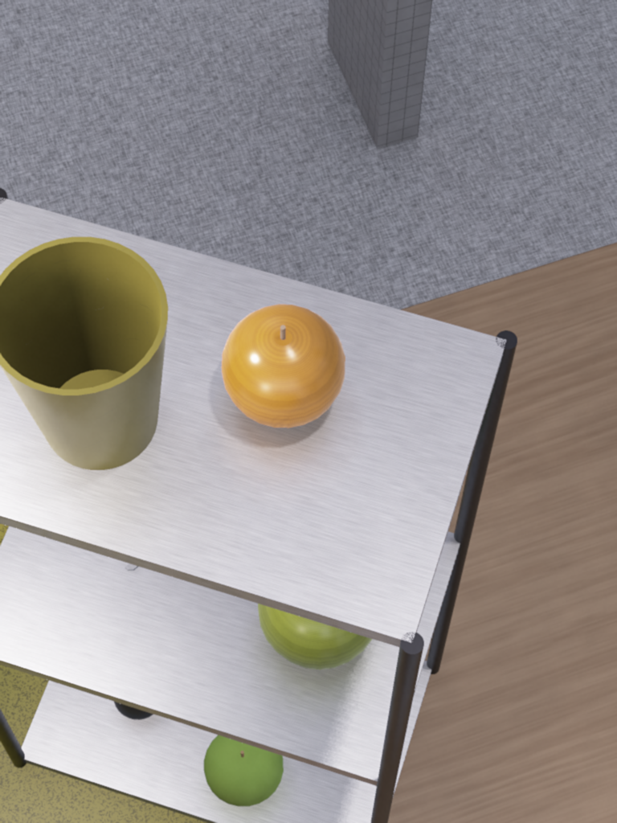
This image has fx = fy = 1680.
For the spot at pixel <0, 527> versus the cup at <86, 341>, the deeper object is the spot at pixel <0, 527>.
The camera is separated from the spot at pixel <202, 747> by 1.32m.
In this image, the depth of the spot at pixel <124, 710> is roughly 1.30m.
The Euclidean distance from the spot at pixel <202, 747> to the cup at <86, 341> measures 0.56m.
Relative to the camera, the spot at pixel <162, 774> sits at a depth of 1.31m.
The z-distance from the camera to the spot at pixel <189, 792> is 1.30m.
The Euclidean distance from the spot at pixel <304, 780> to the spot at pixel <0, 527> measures 0.34m.
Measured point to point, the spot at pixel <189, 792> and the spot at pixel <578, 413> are 0.47m apart.
